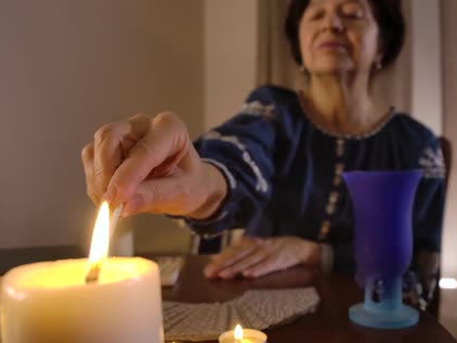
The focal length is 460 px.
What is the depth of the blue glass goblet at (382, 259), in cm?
56.4
